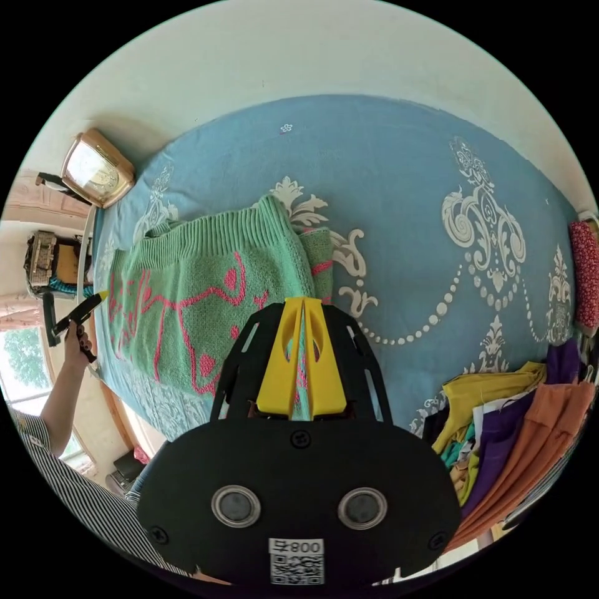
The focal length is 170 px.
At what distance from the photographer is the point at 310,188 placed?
0.302 meters

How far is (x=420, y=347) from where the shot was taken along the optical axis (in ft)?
0.907

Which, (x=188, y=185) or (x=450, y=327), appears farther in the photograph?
(x=188, y=185)

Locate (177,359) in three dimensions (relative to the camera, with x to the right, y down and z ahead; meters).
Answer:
(-0.259, 0.113, 0.299)

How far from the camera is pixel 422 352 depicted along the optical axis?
10.84 inches

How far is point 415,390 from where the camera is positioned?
0.279 meters

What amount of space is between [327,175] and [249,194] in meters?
0.173

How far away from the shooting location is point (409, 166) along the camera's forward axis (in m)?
0.251

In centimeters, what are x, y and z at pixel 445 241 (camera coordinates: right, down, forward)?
(27.4, -12.1, 25.3)

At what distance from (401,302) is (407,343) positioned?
7.6 cm

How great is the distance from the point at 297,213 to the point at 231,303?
0.694ft

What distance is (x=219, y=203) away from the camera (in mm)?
347

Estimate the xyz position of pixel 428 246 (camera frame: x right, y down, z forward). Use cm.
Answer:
(23.5, -10.8, 26.4)

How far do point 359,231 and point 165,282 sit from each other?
1.443 feet

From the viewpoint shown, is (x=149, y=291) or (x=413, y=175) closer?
(x=413, y=175)

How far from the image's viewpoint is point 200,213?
1.182 feet

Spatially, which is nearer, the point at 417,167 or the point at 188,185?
the point at 417,167

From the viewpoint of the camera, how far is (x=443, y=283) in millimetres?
261

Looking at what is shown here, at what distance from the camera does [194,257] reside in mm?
303

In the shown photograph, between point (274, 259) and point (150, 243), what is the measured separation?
0.366m

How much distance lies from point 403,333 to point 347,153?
1.241ft
